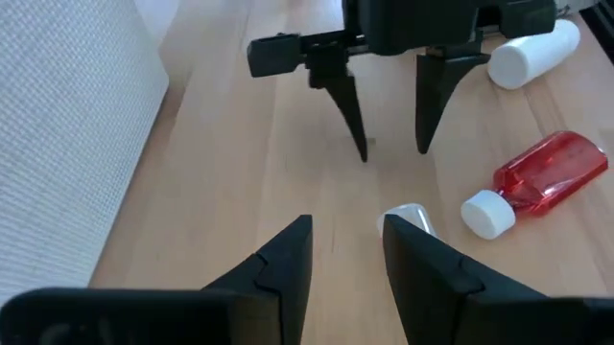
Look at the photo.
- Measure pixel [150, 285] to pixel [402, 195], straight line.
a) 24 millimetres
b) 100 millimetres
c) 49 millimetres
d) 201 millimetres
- d
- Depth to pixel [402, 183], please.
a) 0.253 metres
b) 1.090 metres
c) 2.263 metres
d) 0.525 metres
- a
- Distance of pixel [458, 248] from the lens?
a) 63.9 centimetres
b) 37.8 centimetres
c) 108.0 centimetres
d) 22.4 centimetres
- d
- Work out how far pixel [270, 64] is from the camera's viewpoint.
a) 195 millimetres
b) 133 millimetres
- a
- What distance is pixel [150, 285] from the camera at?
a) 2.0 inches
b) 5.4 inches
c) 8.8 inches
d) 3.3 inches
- c
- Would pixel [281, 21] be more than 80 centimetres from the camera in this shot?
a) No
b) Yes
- a
